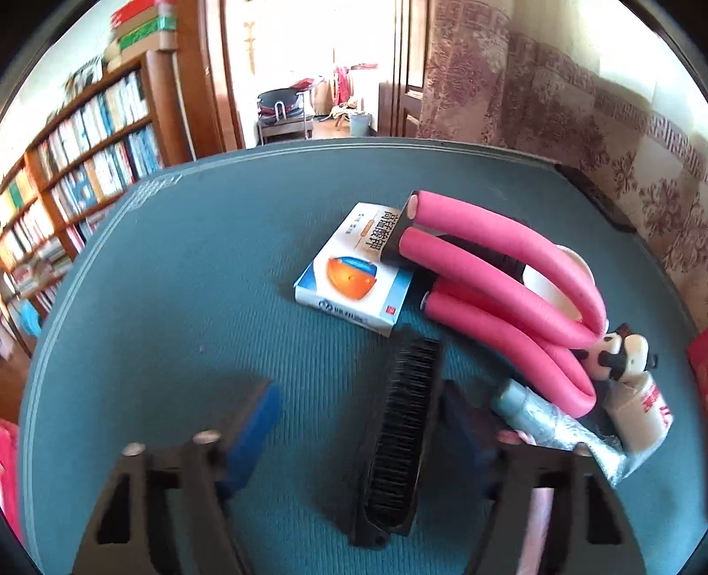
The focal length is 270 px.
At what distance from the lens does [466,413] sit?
0.283 ft

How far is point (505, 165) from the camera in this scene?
0.960 ft

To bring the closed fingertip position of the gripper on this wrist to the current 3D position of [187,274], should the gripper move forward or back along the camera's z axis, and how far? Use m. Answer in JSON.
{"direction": "forward", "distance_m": 0.036}

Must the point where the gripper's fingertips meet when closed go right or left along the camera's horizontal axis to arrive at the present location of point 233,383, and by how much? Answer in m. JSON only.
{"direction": "left", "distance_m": 0.062}

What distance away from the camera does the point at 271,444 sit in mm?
107

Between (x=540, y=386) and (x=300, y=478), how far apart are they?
0.118 m

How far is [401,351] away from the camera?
118mm

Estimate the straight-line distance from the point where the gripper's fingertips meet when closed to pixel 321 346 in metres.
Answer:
0.026

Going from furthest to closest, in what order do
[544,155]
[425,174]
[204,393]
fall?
[544,155] > [425,174] > [204,393]

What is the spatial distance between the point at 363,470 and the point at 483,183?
28.9cm

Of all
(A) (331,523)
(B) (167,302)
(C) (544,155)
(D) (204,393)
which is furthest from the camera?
(C) (544,155)

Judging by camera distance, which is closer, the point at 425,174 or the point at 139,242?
the point at 139,242

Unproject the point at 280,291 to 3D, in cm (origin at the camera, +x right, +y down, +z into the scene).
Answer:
(-4.7, -1.2, 15.8)

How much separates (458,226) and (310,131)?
11.274 ft

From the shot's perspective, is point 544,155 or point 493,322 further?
point 544,155

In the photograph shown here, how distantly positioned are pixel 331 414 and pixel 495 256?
4.25 inches

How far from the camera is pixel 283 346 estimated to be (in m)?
0.137

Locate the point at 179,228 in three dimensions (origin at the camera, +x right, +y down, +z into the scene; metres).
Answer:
(-0.162, -0.074, 0.200)

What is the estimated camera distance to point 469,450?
7.3 centimetres

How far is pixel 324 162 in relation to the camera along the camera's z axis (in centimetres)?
26.5

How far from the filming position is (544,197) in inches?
9.76

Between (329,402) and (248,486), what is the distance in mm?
56

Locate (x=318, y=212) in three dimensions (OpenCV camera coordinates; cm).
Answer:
(-3.2, -7.8, 20.5)

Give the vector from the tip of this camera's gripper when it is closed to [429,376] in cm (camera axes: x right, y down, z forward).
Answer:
(3.0, -0.7, -2.2)

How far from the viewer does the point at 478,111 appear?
0.308 m

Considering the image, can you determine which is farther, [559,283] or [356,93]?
[356,93]

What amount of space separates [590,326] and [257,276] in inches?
7.67
